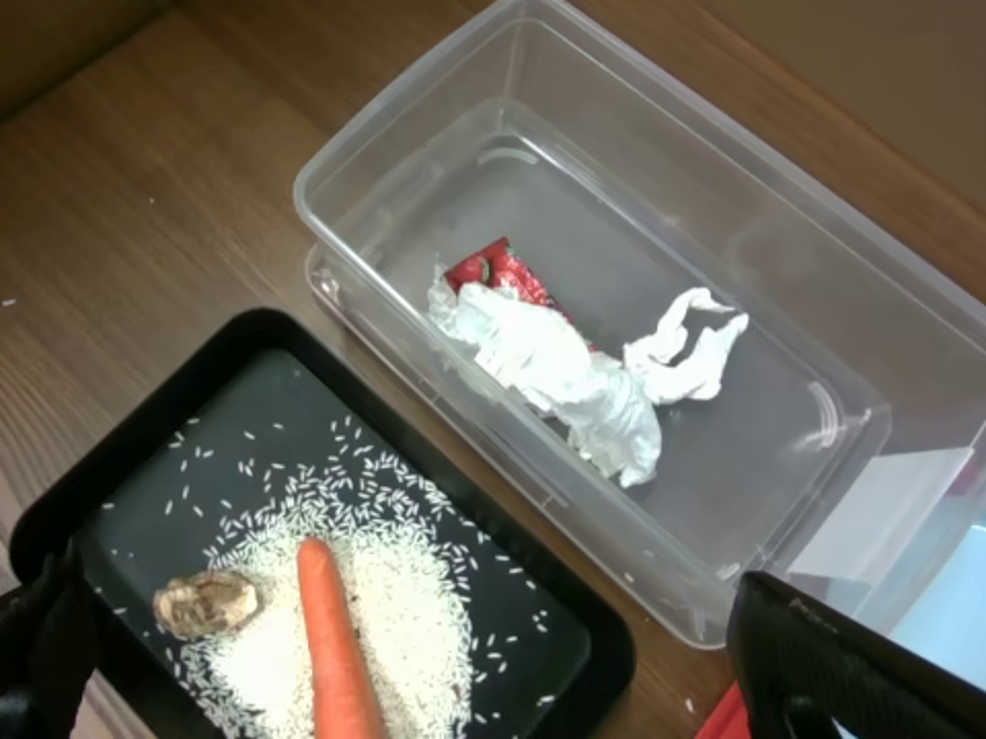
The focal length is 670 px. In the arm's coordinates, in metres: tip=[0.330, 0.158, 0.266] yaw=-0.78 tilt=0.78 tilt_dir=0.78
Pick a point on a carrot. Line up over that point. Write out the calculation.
Carrot: pixel (331, 623)
Where the gripper would land: (398, 595)
Offset right in the image ~ -0.033 m
Offset up in the image ~ -0.013 m
Image right, in the arm's axes = (cos(yaw), sin(yaw)) = (cos(-0.78), sin(-0.78)) = (0.711, -0.703)
Image up, in the arm's axes = (-sin(yaw), cos(yaw)) = (0.703, 0.711)
Move = offset right * image right + offset up * image up = -0.033 * (0.711, -0.703) + (-0.013) * (0.703, 0.711) = (-0.033, 0.014) m
Goal = tip + move = (0.330, 0.158) + (-0.033, 0.014) = (0.297, 0.172) m
Length of the move = sqrt((-0.033)**2 + 0.014**2) = 0.036 m
Lined up before the move (within 0.02 m)? 0.036 >= 0.02, so no
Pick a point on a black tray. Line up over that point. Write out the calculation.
Black tray: pixel (261, 378)
Where the gripper would land: (398, 595)
Offset right in the image ~ -0.082 m
Offset up in the image ~ 0.120 m
Image right, in the arm's axes = (cos(yaw), sin(yaw)) = (cos(-0.78), sin(-0.78)) = (0.711, -0.703)
Image up, in the arm's axes = (-sin(yaw), cos(yaw)) = (0.703, 0.711)
Move = offset right * image right + offset up * image up = -0.082 * (0.711, -0.703) + 0.120 * (0.703, 0.711) = (0.026, 0.143) m
Goal = tip + move = (0.330, 0.158) + (0.026, 0.143) = (0.356, 0.301) m
Length of the move = sqrt(0.026**2 + 0.143**2) = 0.145 m
Lined up before the move (within 0.02 m)? 0.145 >= 0.02, so no
